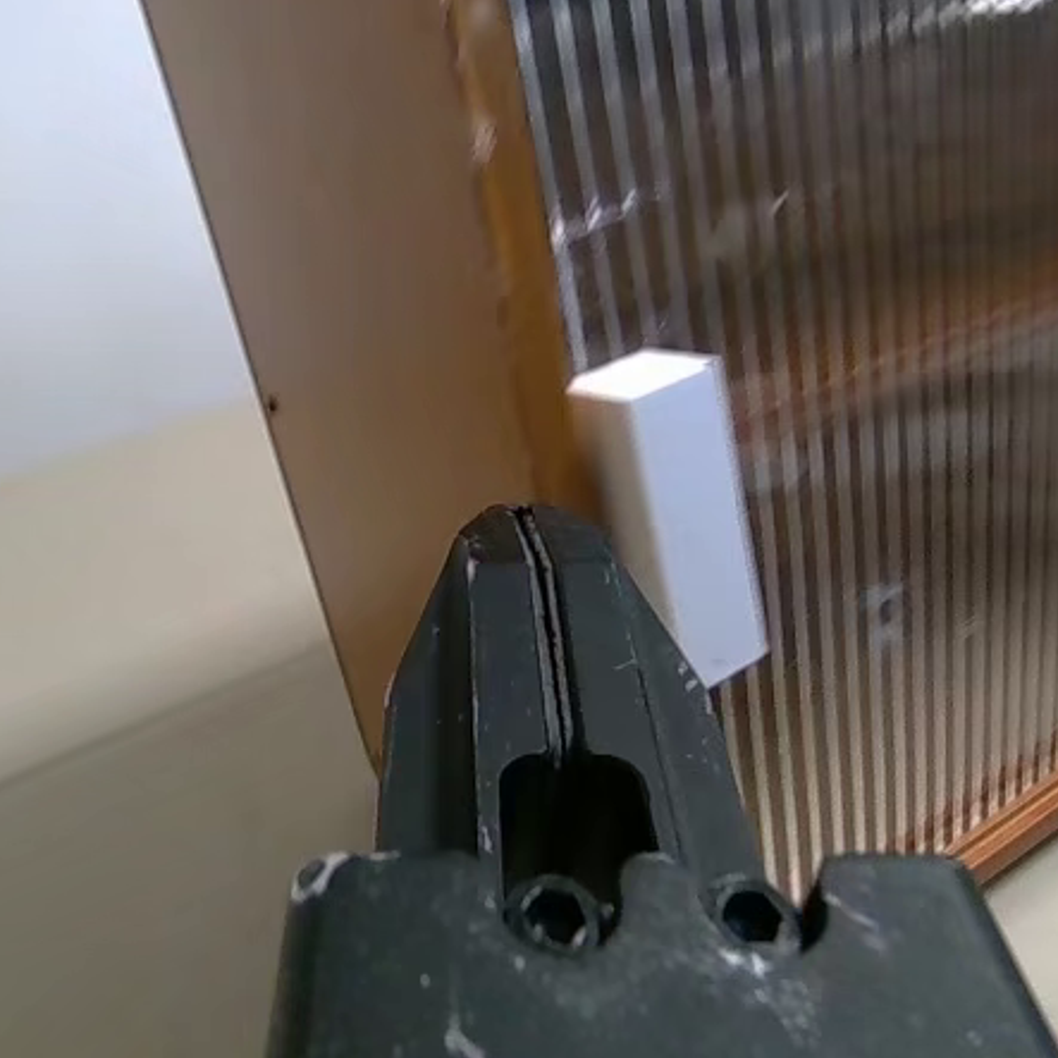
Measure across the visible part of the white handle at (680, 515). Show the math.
Real span ≈ 5.4 cm
Edge pixels: (637, 351), (723, 679)
Span in the image = √((723 − 637)² + (679 − 351)²) = 339 px
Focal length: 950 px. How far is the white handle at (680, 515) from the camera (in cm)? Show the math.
Distance from the camera = focal length × real span / span in the image = 950 × 5.4 / 339 = 15.1 cm
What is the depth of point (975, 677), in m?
0.23
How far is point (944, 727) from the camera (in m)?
0.23
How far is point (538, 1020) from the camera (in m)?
0.05
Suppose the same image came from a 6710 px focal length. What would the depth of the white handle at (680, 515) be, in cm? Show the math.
Distance from the camera = focal length × real span / span in the image = 6710 × 5.4 / 339 = 106.9 cm
